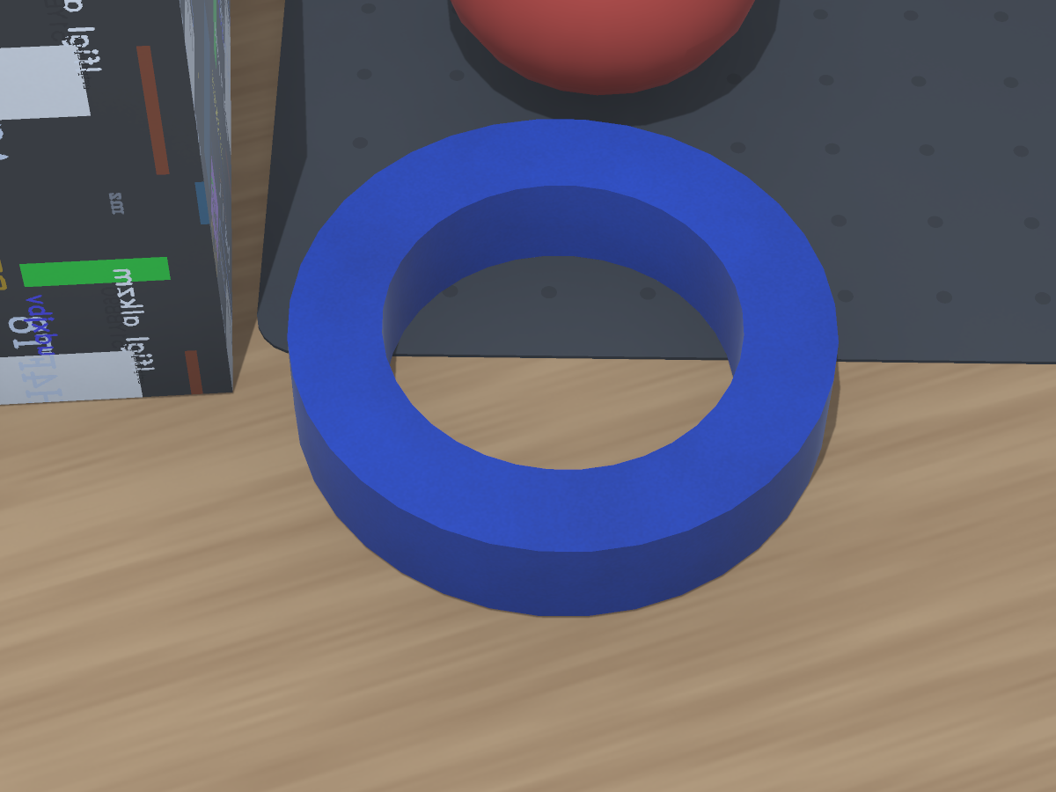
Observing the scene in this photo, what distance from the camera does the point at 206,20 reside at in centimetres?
52.6

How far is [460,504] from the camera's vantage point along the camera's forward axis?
50.3cm

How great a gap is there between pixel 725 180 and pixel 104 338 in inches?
5.47

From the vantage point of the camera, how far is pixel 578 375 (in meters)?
0.554

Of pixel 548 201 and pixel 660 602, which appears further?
pixel 548 201

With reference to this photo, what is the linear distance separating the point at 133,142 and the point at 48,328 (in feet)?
0.199

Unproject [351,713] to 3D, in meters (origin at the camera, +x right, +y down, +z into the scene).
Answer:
(-0.035, 0.063, 0.503)

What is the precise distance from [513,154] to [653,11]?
44 mm

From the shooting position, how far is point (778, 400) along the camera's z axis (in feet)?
1.703

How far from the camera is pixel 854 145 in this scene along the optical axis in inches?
23.38

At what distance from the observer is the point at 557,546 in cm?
49.7

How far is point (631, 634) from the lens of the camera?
0.514 meters

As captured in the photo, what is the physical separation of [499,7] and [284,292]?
80 mm

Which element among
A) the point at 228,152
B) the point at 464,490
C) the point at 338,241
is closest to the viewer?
the point at 464,490

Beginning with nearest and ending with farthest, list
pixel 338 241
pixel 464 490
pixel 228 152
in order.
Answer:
pixel 464 490
pixel 338 241
pixel 228 152

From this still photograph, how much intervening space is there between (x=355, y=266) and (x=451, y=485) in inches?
2.38

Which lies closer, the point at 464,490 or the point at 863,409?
the point at 464,490

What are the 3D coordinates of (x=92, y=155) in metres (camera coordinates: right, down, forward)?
(-0.083, -0.046, 0.485)

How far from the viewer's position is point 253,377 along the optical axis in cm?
55.2

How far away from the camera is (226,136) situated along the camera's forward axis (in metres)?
0.576

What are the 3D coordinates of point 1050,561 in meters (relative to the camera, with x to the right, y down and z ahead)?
(0.109, 0.034, 0.526)

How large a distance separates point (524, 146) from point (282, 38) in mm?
85
